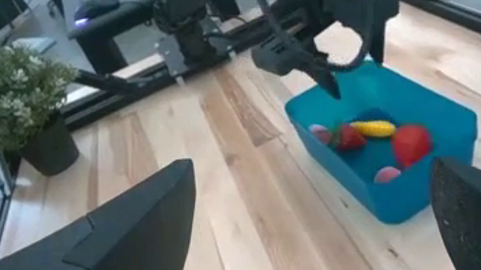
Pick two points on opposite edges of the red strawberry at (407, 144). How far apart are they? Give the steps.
Physical size ≈ 4.0 cm
Edge pixels: (393, 152), (428, 134)
Size in pixels = √((428 − 393)² + (152 − 134)²) = 39 px
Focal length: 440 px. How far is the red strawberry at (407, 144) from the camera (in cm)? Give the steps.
Distance from the camera = focal length × physical size / size in pixels = 440 × 4.0 / 39 = 45.1 cm
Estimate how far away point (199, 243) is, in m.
0.477
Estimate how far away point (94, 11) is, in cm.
112.6
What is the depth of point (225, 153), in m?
0.596
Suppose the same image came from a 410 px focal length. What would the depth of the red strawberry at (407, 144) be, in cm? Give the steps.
Distance from the camera = focal length × physical size / size in pixels = 410 × 4.0 / 39 = 42.1 cm
